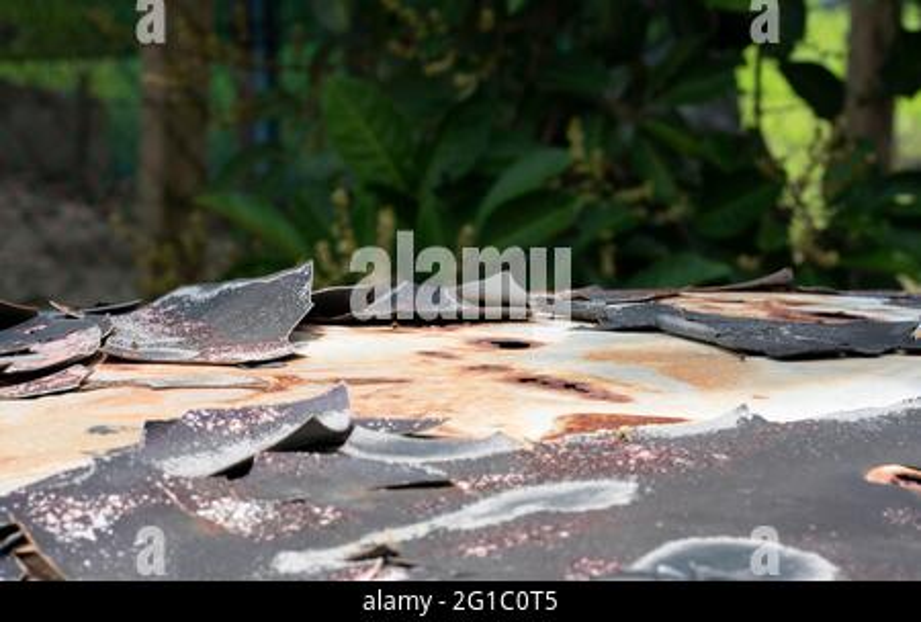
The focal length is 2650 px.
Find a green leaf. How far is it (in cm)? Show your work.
Pixel: (369, 134)
Edge pixels: (332, 78), (408, 191)
Apparent size = √((408 − 332)² + (191 − 78)²) = 136 px
Real size ≈ 12.0 cm
Depth = focal length × real size / apparent size = 2650 × 12.0 / 136 = 233.8 cm
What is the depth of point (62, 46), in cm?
319.7
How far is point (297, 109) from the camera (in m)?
2.74
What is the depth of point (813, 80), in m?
2.59
